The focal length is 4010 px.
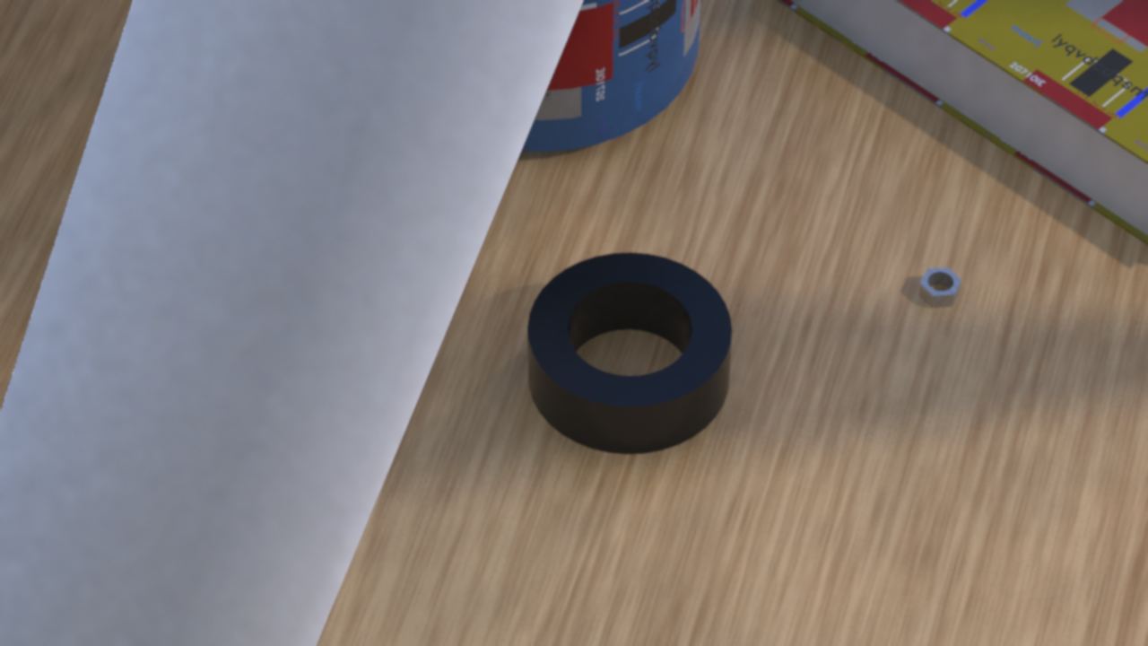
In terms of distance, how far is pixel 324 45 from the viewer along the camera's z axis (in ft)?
2.115

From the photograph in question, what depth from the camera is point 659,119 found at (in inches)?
43.51

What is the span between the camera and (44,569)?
2.402ft

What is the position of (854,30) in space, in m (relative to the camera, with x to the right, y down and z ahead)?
(0.078, -0.082, 1.121)

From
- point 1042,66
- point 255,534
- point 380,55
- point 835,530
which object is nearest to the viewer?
point 380,55

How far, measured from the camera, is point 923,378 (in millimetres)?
1044

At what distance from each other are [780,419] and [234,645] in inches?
12.60

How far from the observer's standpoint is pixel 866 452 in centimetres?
102.8

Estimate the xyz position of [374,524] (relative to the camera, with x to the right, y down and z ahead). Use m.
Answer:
(-0.050, 0.051, 1.012)

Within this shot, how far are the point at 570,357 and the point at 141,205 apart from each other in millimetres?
352

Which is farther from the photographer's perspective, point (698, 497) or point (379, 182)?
point (698, 497)

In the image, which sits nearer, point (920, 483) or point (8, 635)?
point (8, 635)

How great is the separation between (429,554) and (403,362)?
30.8 cm

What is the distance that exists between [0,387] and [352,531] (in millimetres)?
319

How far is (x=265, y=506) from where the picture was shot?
71.3 cm

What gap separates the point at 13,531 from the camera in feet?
2.410

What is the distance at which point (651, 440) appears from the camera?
40.32 inches

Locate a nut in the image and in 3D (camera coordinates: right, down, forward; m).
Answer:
(942, 279), at (0.098, -0.012, 1.064)
